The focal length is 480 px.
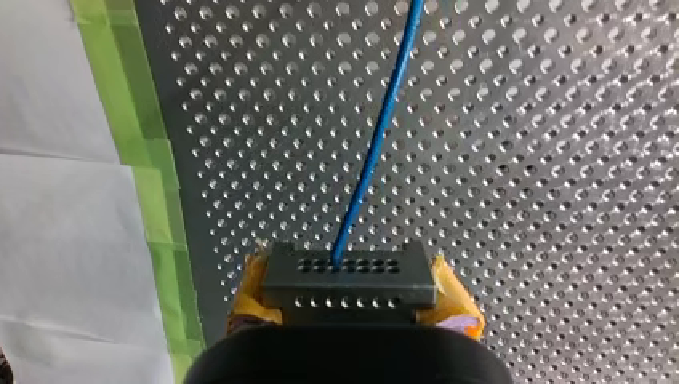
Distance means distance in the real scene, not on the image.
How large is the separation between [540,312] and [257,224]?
0.880 ft

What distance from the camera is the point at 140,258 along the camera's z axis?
48.2 cm

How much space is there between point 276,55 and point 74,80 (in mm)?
172

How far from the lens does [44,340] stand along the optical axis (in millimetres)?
601

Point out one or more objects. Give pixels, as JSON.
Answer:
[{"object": "connector", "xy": [348, 277]}]

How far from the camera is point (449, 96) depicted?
1.160 ft

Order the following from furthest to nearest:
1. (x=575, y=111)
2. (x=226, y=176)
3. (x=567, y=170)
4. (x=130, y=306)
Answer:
(x=130, y=306) > (x=226, y=176) > (x=567, y=170) > (x=575, y=111)

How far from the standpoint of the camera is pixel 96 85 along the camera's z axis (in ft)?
1.29

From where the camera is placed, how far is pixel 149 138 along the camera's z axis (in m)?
0.41

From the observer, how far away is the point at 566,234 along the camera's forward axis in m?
0.39

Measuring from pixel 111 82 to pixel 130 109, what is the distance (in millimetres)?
25

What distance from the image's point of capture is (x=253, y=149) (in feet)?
1.31

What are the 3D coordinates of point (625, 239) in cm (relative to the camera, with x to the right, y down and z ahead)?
(23.0, 2.7, 39.2)

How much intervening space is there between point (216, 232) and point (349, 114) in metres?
0.17

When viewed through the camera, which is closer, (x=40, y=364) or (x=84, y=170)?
(x=84, y=170)

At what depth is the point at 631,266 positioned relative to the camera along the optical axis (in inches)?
15.75

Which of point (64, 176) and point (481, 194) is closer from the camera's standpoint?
point (481, 194)

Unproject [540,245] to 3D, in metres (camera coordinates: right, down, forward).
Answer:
(0.166, 0.033, 0.403)
